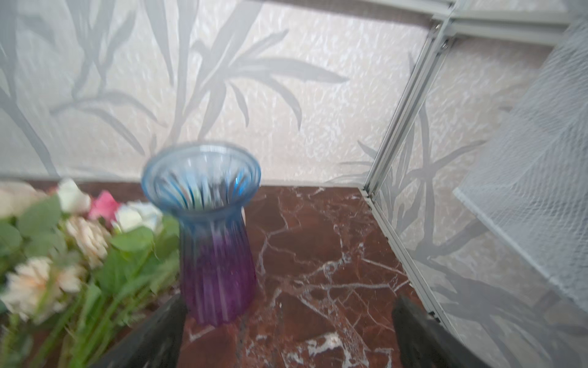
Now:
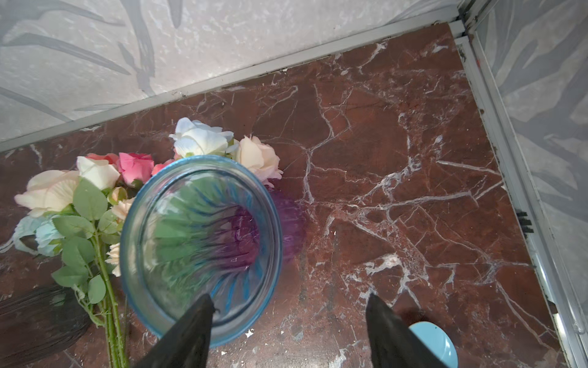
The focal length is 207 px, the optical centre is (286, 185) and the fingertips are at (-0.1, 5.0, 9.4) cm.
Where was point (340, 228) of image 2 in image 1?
[286, 301]
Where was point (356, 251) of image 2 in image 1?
[299, 326]
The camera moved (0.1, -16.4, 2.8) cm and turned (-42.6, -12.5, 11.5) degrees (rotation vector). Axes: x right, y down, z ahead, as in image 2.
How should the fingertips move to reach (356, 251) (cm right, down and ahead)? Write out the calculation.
Same point in image 1: (299, 326)
Lens distortion: small
With the camera's turn undone = (299, 326) rotated by (42.6, 12.5, -11.5) degrees = (351, 148)
Shift in y = 148 - 251 = -103 px
Pixels from centre = 148 - 185 = -37 px
Depth = (focal length * move down - pixels from centre * move ahead) / shift = (207 * (-16.4) - (-37) * 2.8) / (-103) = (-3394.8 - (-103.6)) / (-103) = -3291.2 / (-103) = 32.0 cm
Right of the camera: about 10.8 cm
Down from the camera: about 9.5 cm
From the fingertips = (right, down, depth) - fingertips = (10.8, 9.5, 32.0) - (-0.1, 5.0, 9.4) = (10.9, 4.5, 22.6) cm
Between the fingers? no
